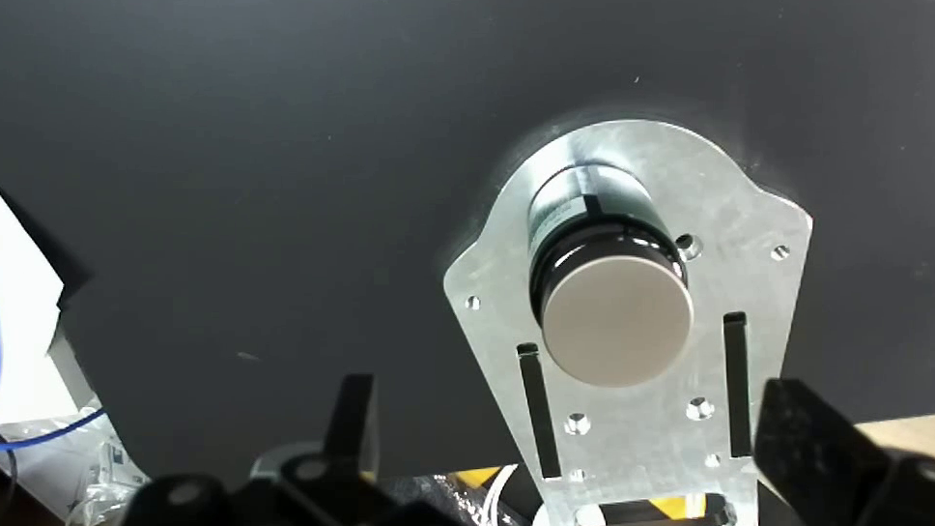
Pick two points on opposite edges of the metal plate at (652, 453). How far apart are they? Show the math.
Physical size ≈ 18.5 cm
Edge pixels: (453, 308), (780, 369)
Size in the image = √((780 − 453)² + (369 − 308)²) = 333 px
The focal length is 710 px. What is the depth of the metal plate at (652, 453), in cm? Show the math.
Depth = focal length × physical size / size in the image = 710 × 18.5 / 333 = 39.4 cm
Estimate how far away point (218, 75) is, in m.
0.371
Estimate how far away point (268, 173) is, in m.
0.393
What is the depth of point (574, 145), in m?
0.349
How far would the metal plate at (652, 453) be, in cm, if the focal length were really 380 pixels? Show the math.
Depth = focal length × physical size / size in the image = 380 × 18.5 / 333 = 21.1 cm
